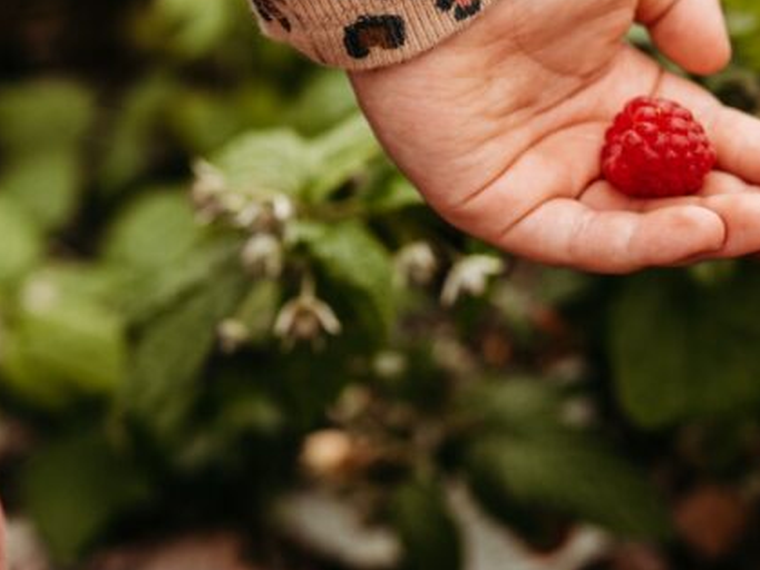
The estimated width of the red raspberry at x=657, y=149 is 0.02 metres.
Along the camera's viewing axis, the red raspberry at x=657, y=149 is 0.28 metres out.
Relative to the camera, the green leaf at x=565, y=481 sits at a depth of 0.36 metres.
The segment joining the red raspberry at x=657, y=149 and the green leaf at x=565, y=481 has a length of 0.11 metres.
